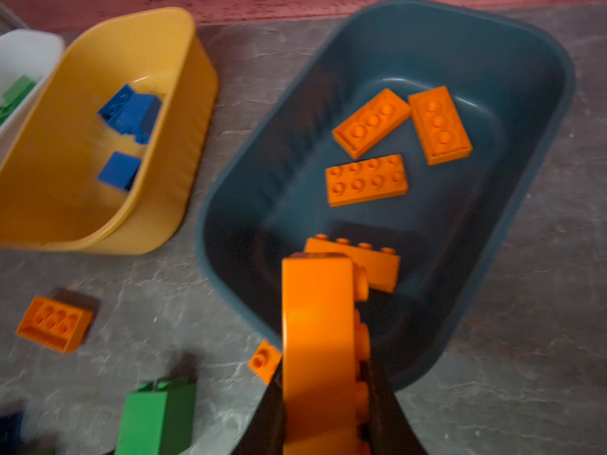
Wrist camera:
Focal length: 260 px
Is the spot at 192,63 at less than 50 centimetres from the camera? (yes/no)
Yes
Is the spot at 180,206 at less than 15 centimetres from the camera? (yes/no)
No
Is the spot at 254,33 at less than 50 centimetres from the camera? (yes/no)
Yes
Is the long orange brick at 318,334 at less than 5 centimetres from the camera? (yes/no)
No
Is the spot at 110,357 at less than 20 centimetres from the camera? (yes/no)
No
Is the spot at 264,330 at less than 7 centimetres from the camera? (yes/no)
No
